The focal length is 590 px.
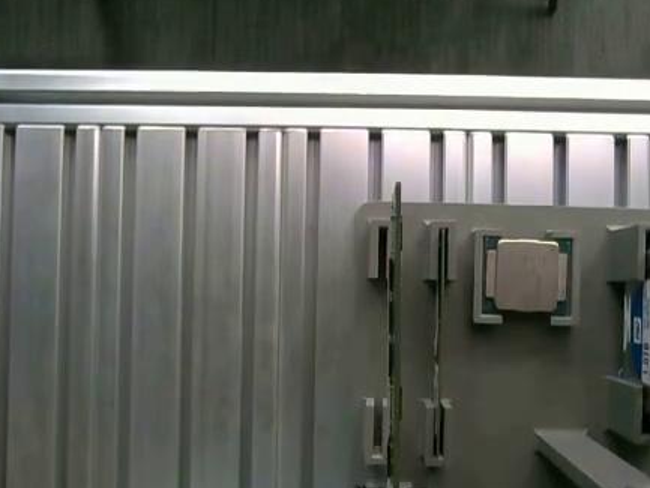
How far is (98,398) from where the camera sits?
38.4cm

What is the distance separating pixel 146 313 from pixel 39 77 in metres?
0.17

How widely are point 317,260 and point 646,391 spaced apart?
0.690 feet

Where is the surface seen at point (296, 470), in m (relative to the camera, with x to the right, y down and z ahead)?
(-0.018, 0.145, 0.370)

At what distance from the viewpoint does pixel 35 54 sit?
1284 millimetres

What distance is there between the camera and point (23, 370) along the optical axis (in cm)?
38.9

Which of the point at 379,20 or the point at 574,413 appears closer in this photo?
the point at 574,413

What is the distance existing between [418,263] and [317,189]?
0.266ft

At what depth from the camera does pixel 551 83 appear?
383mm

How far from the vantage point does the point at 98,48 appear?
1.28 metres

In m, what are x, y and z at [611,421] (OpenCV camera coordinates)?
(0.178, 0.110, 0.347)

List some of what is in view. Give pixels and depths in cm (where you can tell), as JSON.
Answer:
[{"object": "square processor chip", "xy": [527, 275], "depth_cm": 35.0}, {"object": "ram", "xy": [398, 368]}, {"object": "gray holder tray", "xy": [517, 413], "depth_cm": 35.7}]

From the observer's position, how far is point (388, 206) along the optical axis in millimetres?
375

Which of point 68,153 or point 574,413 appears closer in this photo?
point 574,413

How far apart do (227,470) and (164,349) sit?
0.09 m

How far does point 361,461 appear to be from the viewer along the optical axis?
364mm

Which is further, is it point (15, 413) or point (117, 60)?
point (117, 60)

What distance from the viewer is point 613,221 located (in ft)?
1.20
